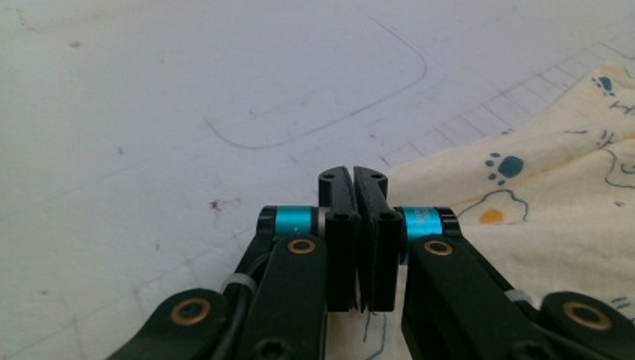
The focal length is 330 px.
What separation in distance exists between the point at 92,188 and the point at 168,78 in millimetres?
79

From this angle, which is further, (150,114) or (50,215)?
(150,114)

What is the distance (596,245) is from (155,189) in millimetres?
180

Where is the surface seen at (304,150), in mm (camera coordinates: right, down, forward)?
(-6, -15, 162)

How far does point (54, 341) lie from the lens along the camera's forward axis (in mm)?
106

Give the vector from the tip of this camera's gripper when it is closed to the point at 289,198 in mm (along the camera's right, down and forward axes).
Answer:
(-22, 1, 31)

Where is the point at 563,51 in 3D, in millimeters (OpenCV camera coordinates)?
(178, -93, 234)

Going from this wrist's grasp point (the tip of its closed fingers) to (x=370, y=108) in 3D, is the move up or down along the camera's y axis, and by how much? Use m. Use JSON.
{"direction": "up", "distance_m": 0.048}

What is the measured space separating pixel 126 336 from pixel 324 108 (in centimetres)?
13.5

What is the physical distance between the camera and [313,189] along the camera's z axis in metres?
0.148

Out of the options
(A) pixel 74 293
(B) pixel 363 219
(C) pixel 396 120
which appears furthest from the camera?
(C) pixel 396 120

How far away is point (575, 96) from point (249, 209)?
21.2 centimetres

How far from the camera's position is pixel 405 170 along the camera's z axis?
0.153 meters

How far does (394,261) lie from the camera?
0.078 meters

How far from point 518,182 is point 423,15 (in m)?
0.162

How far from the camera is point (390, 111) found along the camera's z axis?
183mm

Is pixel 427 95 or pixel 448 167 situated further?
pixel 427 95

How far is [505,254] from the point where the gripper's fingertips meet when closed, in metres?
0.063

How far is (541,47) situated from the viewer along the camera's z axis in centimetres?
23.6

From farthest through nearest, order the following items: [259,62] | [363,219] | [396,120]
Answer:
[259,62] → [396,120] → [363,219]

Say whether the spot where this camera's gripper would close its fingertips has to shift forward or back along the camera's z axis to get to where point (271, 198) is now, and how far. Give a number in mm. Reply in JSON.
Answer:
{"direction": "forward", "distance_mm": 30}

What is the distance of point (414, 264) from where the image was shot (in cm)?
7.1

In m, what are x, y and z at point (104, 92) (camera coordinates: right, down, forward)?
(-0.117, -0.048, 0.177)

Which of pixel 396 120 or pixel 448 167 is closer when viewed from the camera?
pixel 448 167

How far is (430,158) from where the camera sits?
0.533 feet

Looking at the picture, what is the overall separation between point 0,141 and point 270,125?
127 millimetres

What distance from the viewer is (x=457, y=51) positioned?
0.224 metres
